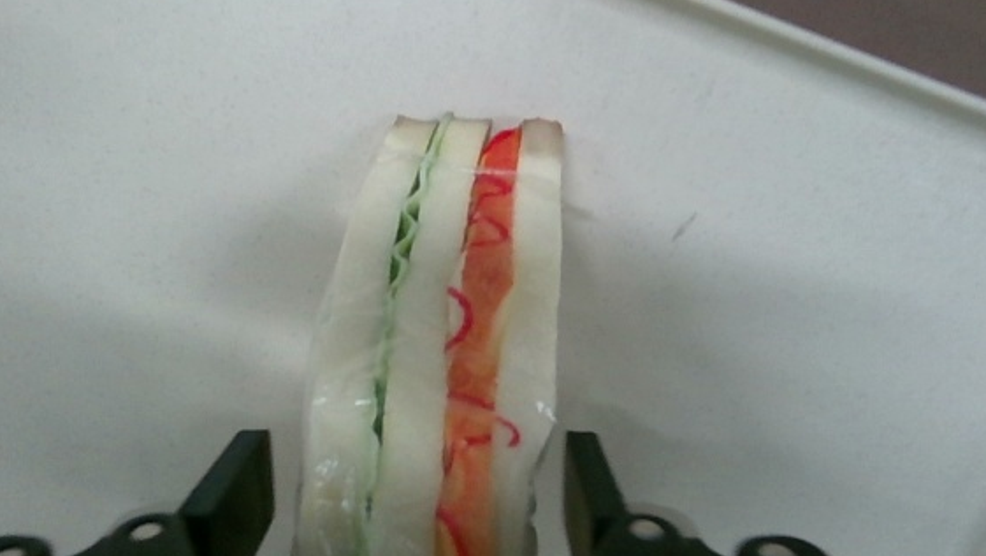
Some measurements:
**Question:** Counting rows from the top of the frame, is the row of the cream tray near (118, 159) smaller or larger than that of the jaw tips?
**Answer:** smaller

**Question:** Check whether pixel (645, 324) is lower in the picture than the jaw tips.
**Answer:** no

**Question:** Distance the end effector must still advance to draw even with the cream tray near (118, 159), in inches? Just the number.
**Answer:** 1.4

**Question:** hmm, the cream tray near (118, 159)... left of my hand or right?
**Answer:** left

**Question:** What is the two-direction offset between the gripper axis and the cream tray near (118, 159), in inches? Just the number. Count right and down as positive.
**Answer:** (-3.3, -2.7)

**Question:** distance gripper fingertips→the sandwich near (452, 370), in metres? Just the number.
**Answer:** 0.032

